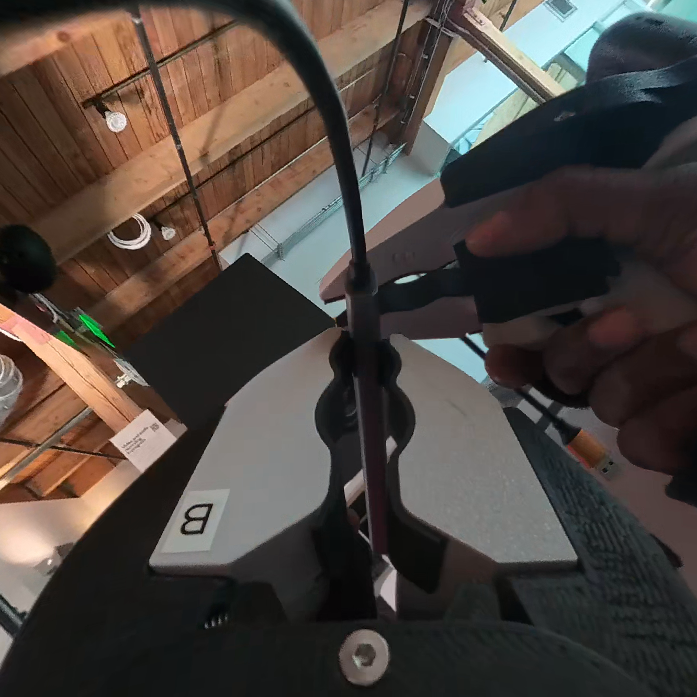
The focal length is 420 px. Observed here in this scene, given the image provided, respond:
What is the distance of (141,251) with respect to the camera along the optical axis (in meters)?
4.228

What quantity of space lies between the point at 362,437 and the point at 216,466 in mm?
65

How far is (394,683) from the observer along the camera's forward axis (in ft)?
0.149

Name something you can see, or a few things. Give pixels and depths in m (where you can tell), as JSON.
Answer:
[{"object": "slim grey hub", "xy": [372, 452], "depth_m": 0.142}, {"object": "orange connector", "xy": [592, 457]}]

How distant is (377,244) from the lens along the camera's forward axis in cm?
14.2

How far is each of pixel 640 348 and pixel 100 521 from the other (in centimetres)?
14.4

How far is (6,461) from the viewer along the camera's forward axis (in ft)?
14.299

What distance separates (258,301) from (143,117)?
3.161 m

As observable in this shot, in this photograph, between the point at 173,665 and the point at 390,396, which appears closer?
the point at 173,665

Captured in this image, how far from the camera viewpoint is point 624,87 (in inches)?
4.44

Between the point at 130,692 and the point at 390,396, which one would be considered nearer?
the point at 130,692

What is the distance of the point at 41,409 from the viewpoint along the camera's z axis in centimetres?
437.4

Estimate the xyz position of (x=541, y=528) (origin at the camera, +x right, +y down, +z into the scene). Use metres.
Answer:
(0.033, 0.031, 0.068)

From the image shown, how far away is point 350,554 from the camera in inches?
18.13

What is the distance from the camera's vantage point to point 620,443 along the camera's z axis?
135 millimetres

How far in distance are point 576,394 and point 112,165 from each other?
3858 millimetres

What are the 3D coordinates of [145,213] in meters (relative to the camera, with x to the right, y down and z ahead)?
(-1.755, -1.158, 3.847)
